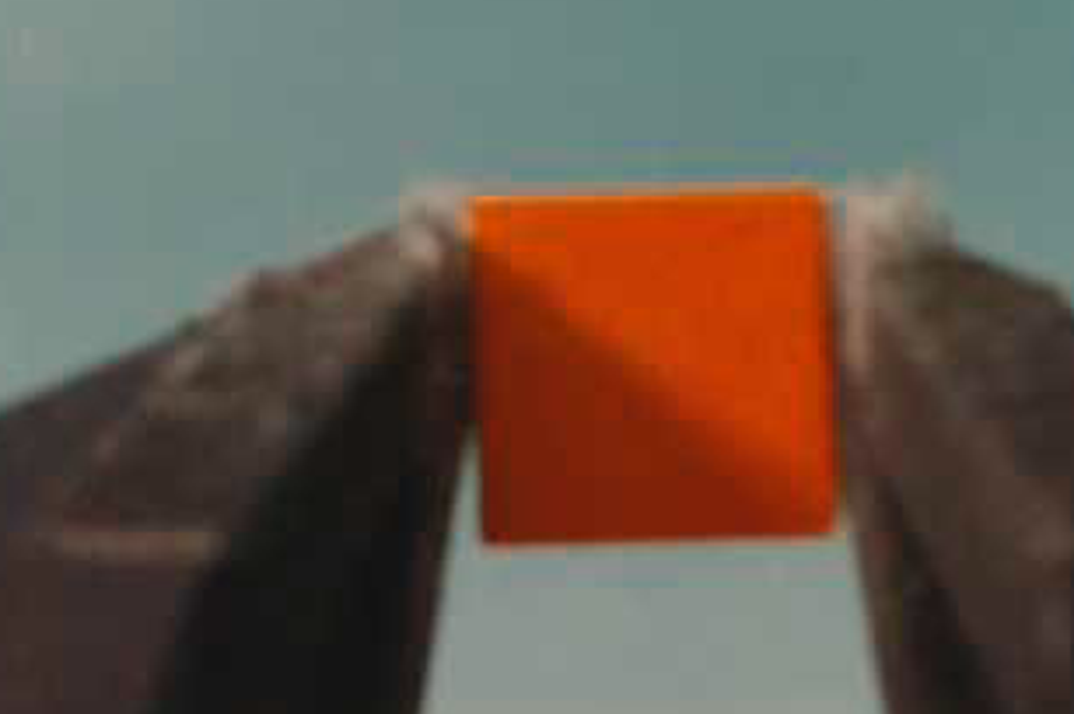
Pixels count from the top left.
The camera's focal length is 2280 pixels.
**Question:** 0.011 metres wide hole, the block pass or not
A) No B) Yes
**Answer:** A

